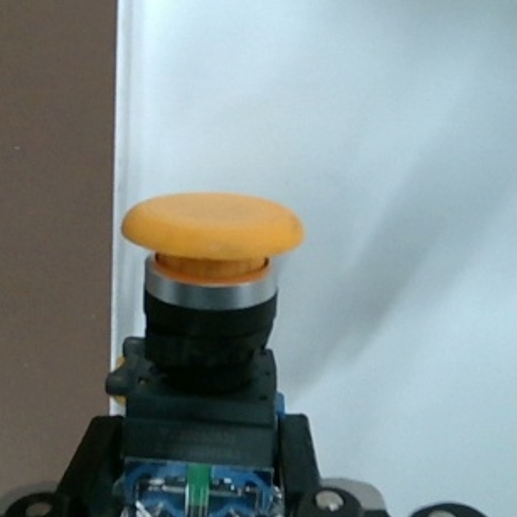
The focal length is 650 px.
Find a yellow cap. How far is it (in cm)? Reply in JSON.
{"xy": [206, 234], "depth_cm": 14.7}
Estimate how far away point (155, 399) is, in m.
0.144
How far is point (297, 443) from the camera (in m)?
0.142
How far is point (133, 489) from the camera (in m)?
0.145
